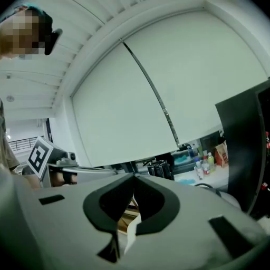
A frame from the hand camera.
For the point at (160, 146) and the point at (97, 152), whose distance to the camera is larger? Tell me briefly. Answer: The point at (97, 152) is the more distant one.
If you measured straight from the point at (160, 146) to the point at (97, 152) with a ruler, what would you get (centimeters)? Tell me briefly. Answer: Roughly 113.0 cm in a straight line.
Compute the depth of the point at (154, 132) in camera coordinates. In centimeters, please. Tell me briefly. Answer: Roughly 87.5 cm from the viewpoint.
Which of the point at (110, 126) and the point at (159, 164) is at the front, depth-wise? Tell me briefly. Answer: The point at (159, 164) is closer to the camera.
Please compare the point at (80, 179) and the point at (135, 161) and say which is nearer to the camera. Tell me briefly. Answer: It's the point at (80, 179).
